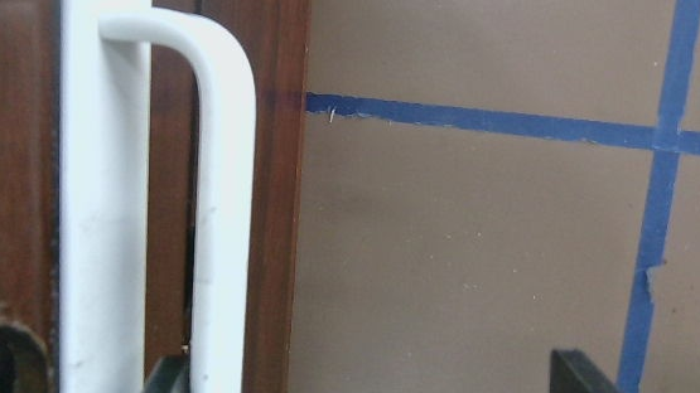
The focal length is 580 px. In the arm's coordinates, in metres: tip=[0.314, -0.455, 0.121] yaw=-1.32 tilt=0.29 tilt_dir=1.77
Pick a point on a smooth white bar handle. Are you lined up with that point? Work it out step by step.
Smooth white bar handle: pixel (110, 22)
Going straight down, the gripper lands at: (423, 253)
Gap right in the picture ≈ -0.044 m
Gap up in the picture ≈ 0.090 m
Picture right, in the arm's axes = (cos(yaw), sin(yaw)) = (cos(-1.32), sin(-1.32)) = (0.248, -0.969)
Picture up, in the arm's axes = (-sin(yaw), cos(yaw)) = (0.969, 0.248)
Move = gap right · picture right + gap up · picture up = -0.044 · (0.248, -0.969) + 0.090 · (0.969, 0.248) = (0.076, 0.065) m
Target = tip + move = (0.314, -0.455) + (0.076, 0.065) = (0.390, -0.390) m
Distance to move = √(0.076² + 0.065²) = 0.100 m
Lined up (within 0.02 m)? 0.100 ≥ 0.02, so no
